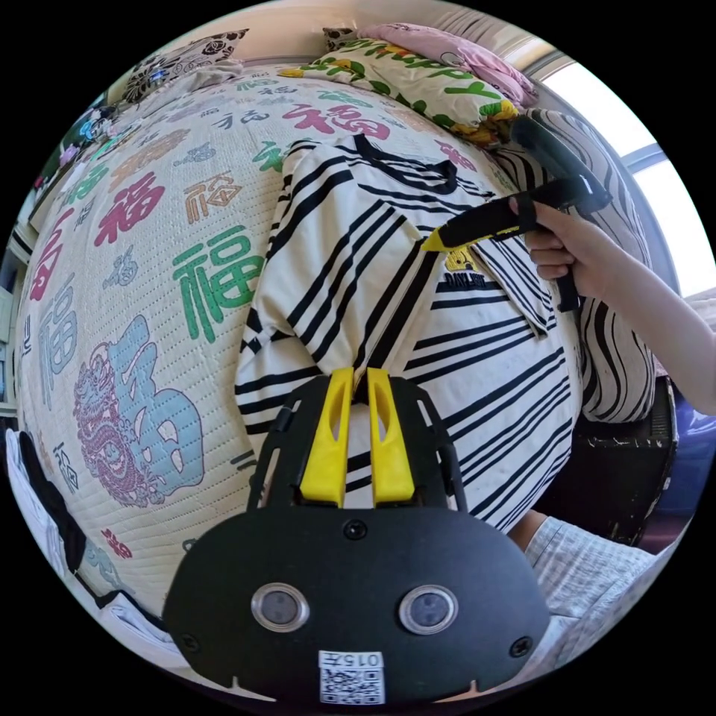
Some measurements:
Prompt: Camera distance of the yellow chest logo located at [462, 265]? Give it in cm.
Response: 26.3 cm

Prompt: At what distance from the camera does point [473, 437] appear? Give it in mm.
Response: 241 mm

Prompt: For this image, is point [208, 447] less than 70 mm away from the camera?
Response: No

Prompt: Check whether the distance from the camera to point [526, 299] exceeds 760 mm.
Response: No

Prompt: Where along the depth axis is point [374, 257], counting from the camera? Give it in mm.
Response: 223 mm

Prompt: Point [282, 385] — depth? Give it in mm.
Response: 183 mm

